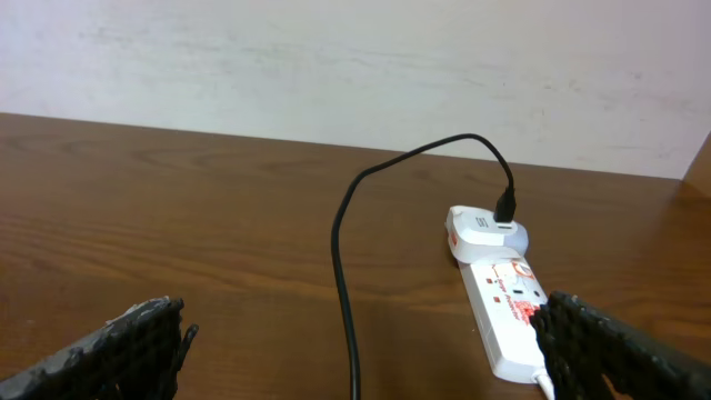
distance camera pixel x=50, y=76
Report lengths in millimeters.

About 584 millimetres.

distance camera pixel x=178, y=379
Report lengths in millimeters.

About 251 millimetres.

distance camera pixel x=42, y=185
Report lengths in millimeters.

About 446 millimetres.

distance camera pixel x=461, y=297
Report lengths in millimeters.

About 340 millimetres.

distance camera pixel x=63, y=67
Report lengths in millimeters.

About 575 millimetres.

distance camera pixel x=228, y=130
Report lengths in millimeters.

About 624 millimetres.

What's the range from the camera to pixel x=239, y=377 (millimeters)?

About 256 millimetres.

